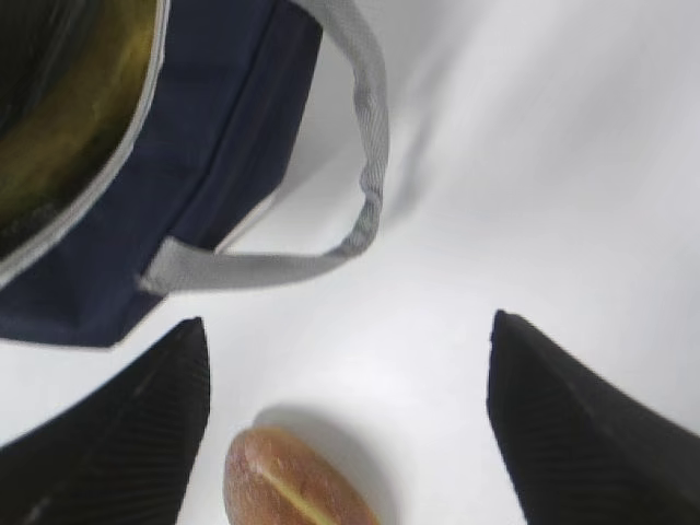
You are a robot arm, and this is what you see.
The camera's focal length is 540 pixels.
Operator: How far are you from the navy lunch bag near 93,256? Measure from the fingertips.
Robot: 4.3 inches
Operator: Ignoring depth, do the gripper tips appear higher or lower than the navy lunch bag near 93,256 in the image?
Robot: lower
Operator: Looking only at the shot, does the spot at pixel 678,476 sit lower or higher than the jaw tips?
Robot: lower
